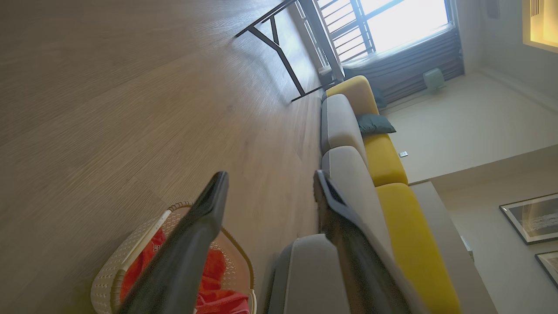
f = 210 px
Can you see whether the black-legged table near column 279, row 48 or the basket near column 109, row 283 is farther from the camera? black-legged table
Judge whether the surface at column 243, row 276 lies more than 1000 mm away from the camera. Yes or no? no
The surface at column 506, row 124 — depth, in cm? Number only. 220.2
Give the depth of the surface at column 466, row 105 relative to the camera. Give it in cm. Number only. 271.2
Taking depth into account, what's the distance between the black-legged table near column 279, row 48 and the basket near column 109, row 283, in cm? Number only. 157.2
